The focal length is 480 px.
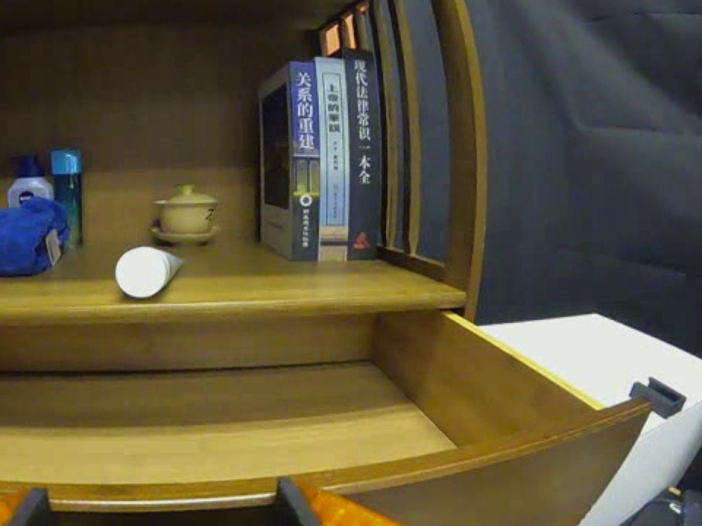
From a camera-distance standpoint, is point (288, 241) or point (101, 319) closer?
point (101, 319)

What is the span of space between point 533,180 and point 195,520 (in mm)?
1404

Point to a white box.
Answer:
(616, 377)

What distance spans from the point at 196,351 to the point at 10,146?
45.7 cm

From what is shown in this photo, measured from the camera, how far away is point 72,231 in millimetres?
564

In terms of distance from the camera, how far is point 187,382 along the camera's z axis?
45.3 cm

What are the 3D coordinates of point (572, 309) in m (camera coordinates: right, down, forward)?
(0.779, 0.146, 1.507)

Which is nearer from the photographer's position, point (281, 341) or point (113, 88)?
point (281, 341)

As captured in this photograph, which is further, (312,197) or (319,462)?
(312,197)

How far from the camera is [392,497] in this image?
16.4 cm

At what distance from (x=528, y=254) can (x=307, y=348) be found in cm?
104.5

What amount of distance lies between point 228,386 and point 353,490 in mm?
331

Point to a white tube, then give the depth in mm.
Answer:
[146, 271], 327 mm

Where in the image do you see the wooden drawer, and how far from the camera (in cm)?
(148, 450), 32.3 cm

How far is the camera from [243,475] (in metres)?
0.316

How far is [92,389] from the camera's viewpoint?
1.315 ft

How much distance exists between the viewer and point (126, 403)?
38.9cm

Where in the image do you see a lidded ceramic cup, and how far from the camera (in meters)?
(183, 212), 0.582 meters

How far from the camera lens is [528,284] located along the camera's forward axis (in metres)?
1.395

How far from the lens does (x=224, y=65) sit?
67.3 centimetres

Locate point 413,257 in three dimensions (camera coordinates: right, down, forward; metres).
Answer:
(0.068, -0.007, 0.512)
